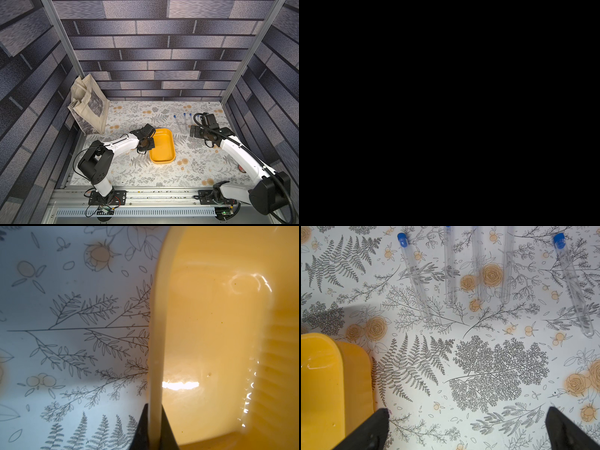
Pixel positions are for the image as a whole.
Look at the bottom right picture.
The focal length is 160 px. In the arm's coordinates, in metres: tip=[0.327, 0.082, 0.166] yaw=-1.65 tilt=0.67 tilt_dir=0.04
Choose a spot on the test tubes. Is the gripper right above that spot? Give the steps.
Test tubes: pixel (477, 258)
Going straight down, the gripper lands at: (475, 382)
Error right in the picture ≈ 0.006 m
Error up in the picture ≈ 0.193 m
Picture right, in the arm's axes = (cos(yaw), sin(yaw)) = (cos(-1.65), sin(-1.65)) = (-0.079, -0.997)
Picture up, in the arm's axes = (-sin(yaw), cos(yaw)) = (0.997, -0.079)
Move = error right * picture right + error up * picture up = 0.006 * (-0.079, -0.997) + 0.193 * (0.997, -0.079) = (0.192, -0.021) m
New position = tip + move = (0.327, 0.082) + (0.192, -0.021) = (0.519, 0.061) m
Distance to move = sqrt(0.192^2 + (-0.021)^2) = 0.193 m
Lined up (within 0.02 m)? 0.193 >= 0.02, so no
